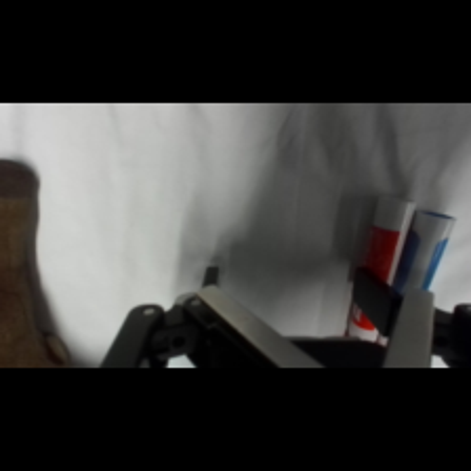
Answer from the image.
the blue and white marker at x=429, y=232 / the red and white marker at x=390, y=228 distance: 20 mm
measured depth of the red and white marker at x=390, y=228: 139 mm
